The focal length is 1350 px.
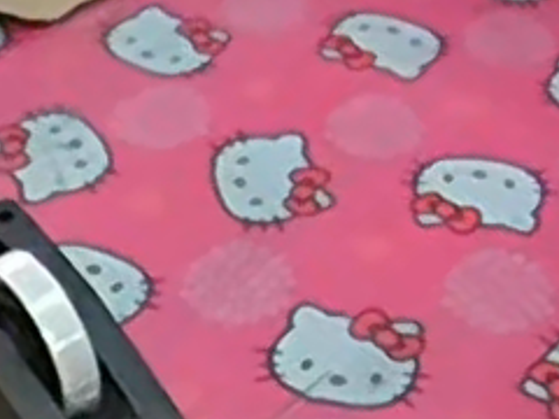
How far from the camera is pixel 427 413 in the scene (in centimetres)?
71.9

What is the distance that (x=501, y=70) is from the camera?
94.6cm

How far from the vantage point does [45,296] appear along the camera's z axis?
0.604 meters

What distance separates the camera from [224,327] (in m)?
0.757

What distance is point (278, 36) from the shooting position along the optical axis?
38.11 inches

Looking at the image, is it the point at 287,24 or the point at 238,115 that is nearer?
the point at 238,115

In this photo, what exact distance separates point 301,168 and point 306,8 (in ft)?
0.621

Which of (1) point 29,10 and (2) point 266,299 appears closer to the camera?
(2) point 266,299

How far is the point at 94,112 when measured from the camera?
0.894 m

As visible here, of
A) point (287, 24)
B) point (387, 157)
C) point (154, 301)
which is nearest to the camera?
point (154, 301)

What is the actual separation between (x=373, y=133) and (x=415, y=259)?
0.404 ft

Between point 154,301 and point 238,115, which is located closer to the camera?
point 154,301

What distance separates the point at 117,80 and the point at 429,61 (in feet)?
0.717

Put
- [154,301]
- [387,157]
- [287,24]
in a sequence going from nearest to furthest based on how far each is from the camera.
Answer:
[154,301] < [387,157] < [287,24]

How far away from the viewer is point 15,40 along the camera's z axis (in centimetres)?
95.4

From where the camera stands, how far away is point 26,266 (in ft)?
2.002

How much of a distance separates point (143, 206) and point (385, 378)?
19.6 centimetres

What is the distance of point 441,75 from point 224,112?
0.160 m

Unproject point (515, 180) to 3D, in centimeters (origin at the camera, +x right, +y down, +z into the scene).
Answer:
(15.1, -1.8, 86.3)

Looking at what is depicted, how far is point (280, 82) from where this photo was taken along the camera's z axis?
92.3 cm

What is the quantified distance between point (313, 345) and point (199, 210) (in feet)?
0.425

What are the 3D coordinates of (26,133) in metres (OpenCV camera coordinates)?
(-0.163, -0.049, 0.873)

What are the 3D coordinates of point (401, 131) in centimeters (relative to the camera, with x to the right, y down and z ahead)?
(8.2, -5.2, 90.4)
